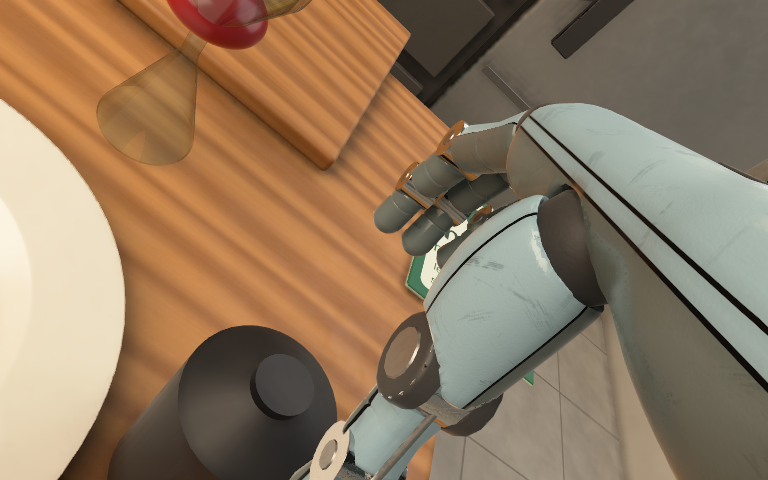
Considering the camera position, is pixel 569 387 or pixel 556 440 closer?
pixel 556 440

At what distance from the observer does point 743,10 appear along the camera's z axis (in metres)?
1.656

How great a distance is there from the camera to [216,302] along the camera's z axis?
48.6cm

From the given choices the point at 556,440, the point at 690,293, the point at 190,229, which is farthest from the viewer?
the point at 556,440

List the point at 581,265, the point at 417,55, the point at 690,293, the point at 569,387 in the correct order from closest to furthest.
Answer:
1. the point at 690,293
2. the point at 581,265
3. the point at 417,55
4. the point at 569,387

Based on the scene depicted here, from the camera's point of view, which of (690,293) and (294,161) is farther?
(294,161)

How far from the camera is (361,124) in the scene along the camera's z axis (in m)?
0.832

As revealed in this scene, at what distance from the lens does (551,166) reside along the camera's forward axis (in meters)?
0.118

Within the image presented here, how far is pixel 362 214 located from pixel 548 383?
182.3 centimetres

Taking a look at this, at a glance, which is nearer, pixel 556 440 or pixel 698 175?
pixel 698 175

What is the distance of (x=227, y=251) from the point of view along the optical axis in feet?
1.726

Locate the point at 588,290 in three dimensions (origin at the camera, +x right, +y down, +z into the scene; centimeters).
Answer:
(4.0, 1.0, 10.2)

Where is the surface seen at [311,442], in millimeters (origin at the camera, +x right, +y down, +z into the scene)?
(-41, 115, 300)

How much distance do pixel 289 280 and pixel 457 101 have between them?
5.343 feet

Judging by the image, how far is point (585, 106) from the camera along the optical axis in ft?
0.444

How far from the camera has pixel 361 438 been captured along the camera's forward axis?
0.130m

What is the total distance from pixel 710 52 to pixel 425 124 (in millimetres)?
1319

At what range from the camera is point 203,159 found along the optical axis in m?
0.572

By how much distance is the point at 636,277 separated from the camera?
0.076 meters

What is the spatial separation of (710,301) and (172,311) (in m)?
0.451

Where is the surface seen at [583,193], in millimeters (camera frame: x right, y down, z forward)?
(38, -9, 102)

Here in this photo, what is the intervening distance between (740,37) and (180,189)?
6.182ft

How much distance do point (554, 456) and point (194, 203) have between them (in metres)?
1.893
